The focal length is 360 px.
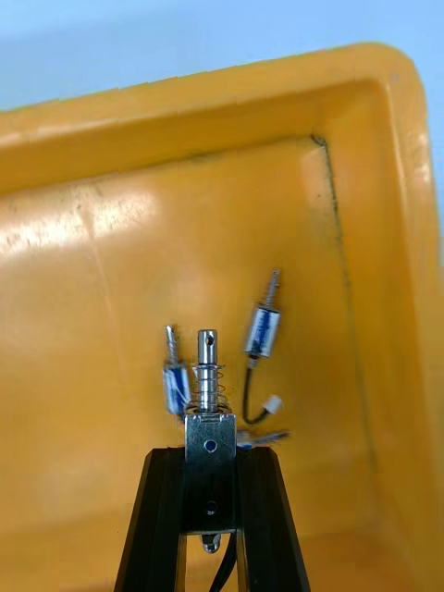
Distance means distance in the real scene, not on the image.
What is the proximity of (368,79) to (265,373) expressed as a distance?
0.173 meters

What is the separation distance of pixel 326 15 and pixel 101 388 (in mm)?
274

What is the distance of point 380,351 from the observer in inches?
8.44

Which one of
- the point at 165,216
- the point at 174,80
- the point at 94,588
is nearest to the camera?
the point at 174,80

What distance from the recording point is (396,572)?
0.724 ft

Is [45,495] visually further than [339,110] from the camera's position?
Yes

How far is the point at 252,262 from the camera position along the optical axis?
0.762 ft

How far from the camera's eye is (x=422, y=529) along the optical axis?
203mm

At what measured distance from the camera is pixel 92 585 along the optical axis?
25.0cm

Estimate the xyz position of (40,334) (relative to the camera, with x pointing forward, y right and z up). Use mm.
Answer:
(232, -111, -30)

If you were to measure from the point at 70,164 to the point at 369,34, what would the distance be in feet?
0.648

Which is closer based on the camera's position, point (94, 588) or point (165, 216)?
point (165, 216)

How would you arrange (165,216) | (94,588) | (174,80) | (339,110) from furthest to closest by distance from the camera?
(94,588), (165,216), (339,110), (174,80)

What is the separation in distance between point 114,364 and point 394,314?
0.170 m

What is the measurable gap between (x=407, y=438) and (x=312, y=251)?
4.76 inches

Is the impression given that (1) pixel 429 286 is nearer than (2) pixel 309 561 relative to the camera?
Yes

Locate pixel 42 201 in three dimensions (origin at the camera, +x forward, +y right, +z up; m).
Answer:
(0.223, -0.106, 0.053)

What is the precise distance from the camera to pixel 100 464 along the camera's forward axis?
0.795 ft

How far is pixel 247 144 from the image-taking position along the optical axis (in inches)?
8.74

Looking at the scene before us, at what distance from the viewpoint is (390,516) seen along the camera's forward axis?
0.794 ft

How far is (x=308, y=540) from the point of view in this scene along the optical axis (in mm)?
252

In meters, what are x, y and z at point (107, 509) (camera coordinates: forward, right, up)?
(0.246, -0.072, -0.152)

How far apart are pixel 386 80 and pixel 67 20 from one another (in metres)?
0.185
